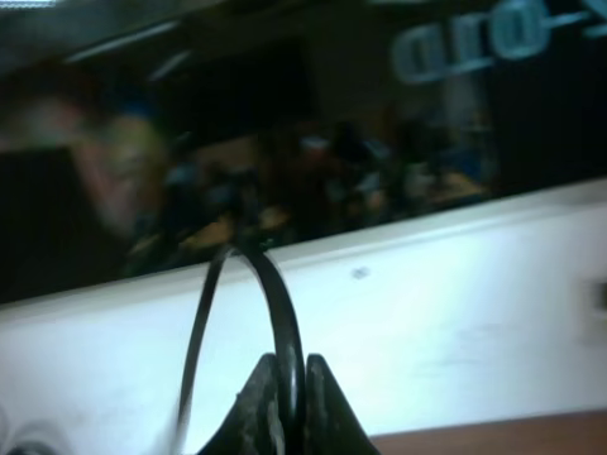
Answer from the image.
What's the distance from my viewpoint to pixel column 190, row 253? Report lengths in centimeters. 80
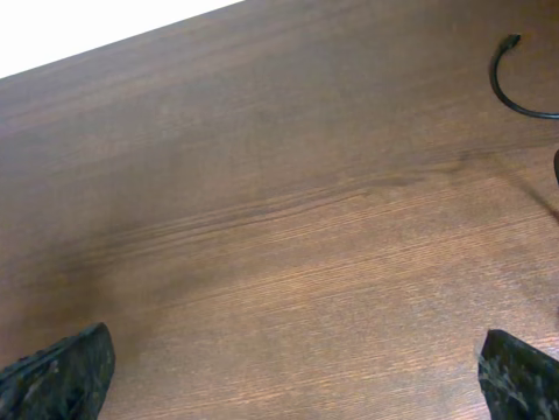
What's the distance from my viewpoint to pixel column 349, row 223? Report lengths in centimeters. 41
